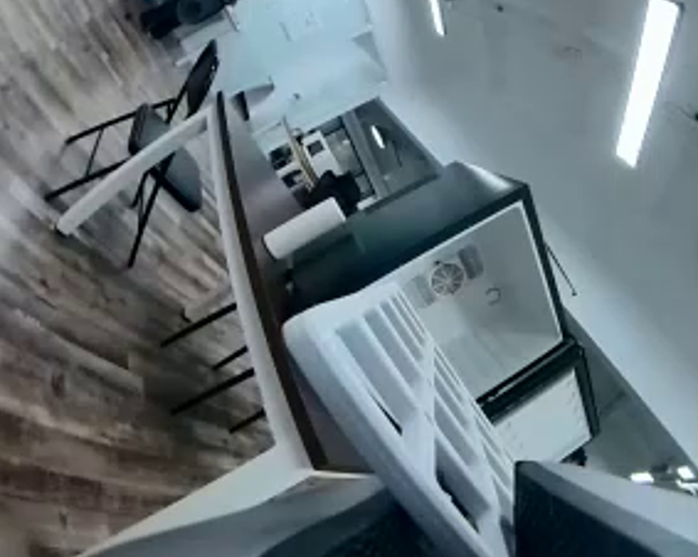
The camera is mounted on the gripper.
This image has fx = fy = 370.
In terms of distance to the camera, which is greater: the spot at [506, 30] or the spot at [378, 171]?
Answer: spot at [378, 171]
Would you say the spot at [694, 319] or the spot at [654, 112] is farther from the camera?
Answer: spot at [694, 319]
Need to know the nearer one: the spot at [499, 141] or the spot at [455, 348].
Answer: spot at [455, 348]
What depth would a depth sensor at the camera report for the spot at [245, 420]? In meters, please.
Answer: 1.60
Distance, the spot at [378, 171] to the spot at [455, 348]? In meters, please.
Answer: 4.17
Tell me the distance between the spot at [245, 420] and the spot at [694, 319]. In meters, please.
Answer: 3.37
